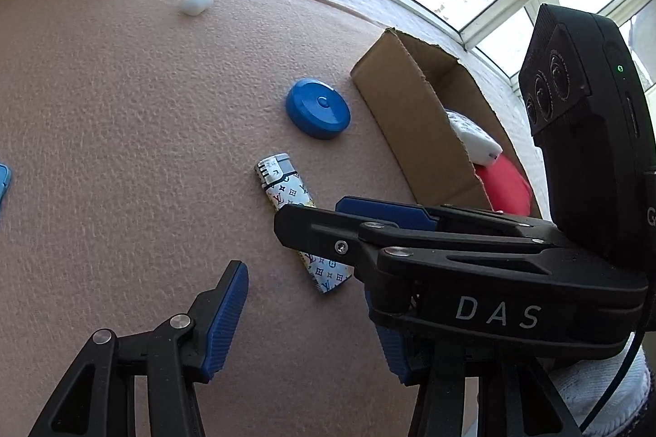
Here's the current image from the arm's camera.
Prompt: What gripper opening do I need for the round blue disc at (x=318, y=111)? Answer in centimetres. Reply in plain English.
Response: A grasp on the round blue disc at (x=318, y=111) requires a jaw opening of about 4.8 centimetres.

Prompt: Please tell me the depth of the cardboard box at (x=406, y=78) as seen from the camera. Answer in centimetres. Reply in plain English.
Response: Looking through the camera, the cardboard box at (x=406, y=78) is about 20.1 centimetres away.

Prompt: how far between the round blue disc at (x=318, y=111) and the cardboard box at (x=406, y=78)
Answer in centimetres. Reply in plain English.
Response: The vector from the round blue disc at (x=318, y=111) to the cardboard box at (x=406, y=78) has a length of 8.1 centimetres.

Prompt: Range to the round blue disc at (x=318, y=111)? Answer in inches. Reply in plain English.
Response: From the lens, the round blue disc at (x=318, y=111) is about 7.5 inches away.

